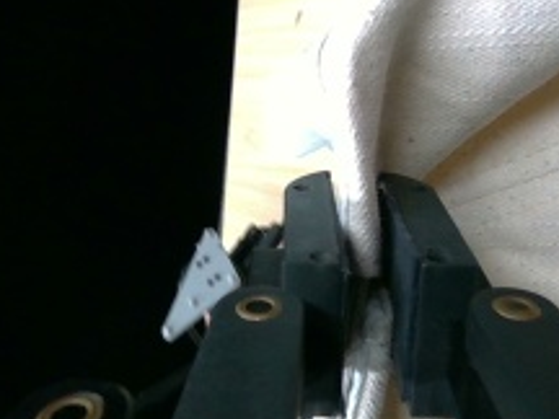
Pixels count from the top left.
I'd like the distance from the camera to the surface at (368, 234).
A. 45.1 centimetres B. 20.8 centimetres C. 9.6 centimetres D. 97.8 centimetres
C
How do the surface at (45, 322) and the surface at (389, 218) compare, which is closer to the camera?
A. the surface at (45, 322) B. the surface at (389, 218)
B
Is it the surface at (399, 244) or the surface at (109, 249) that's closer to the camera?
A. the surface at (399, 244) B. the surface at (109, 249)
A
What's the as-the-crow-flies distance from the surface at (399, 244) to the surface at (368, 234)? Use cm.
0.8 centimetres
